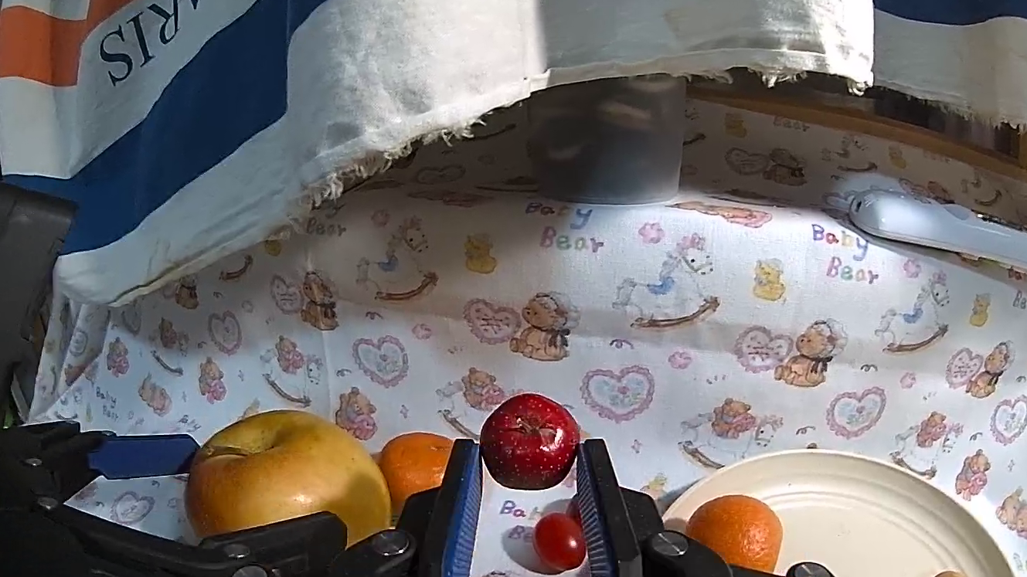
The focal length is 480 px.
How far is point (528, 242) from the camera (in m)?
0.207
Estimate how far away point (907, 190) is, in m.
0.232
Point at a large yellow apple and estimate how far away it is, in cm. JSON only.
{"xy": [286, 463], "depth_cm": 15.1}
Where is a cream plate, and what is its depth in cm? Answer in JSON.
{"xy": [882, 529], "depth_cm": 17.5}
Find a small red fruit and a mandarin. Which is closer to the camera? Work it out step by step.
Small red fruit: pixel (530, 438), depth ≈ 11.4 cm
Mandarin: pixel (414, 459), depth ≈ 20.7 cm
Compare the depths: 11.4 < 20.7
Closer to the camera: small red fruit
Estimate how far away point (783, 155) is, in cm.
26.1
